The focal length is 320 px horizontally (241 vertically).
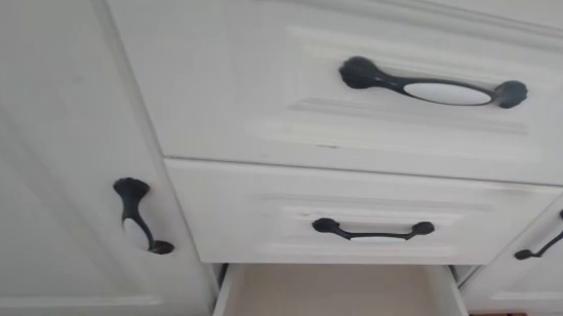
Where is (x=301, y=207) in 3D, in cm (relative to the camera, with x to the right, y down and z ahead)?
(2.1, 6.7, 33.0)

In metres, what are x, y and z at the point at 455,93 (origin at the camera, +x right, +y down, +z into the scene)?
(0.112, -0.057, 0.198)

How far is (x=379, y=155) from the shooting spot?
270 mm

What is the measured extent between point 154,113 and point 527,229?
420mm

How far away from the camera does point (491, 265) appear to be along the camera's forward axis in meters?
0.383

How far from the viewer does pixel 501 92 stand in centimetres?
20.5

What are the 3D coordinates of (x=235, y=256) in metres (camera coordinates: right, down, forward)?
(-0.055, 0.163, 0.408)

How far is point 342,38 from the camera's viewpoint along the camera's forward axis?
0.215 metres

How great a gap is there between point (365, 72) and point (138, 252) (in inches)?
14.03

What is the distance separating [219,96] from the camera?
0.834 ft

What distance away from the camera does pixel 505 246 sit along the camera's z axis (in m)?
0.352

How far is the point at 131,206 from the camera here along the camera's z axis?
1.071 feet

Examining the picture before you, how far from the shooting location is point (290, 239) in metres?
0.373

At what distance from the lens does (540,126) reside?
234 mm
